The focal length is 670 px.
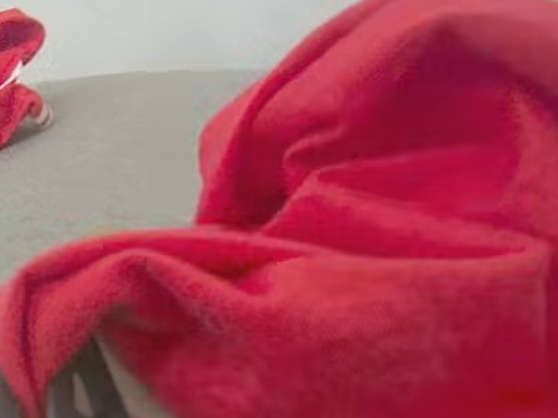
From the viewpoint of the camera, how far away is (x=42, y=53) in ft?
2.688

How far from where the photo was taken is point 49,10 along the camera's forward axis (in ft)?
2.561

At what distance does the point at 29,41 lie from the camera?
18.98 inches

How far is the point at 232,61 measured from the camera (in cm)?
70.3

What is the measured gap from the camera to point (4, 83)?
463 mm

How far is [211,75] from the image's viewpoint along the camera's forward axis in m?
0.478

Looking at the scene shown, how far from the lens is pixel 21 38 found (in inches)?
18.99
